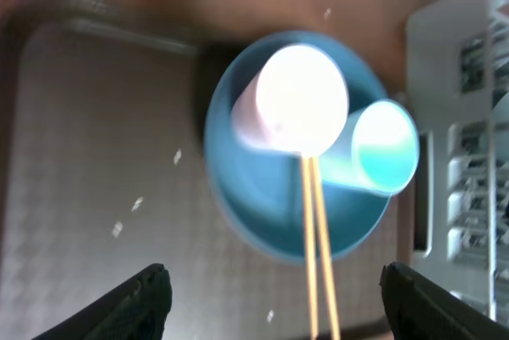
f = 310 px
<question>how far sideways is the light blue cup seen at [383, 156] from the tool tip
[cm]</question>
<answer>right 11</answer>
<question>What advance is still needed to bring the fingertips level with the light blue cup seen at [383, 156]? [cm]</question>
<answer>20</answer>
<question>How far must the end effector move forward until its tips are level with the blue plate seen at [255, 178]? [cm]</question>
<answer>19</answer>
<question>Would a move to the left bring the gripper in line with the blue plate?</question>
<answer>Yes.</answer>
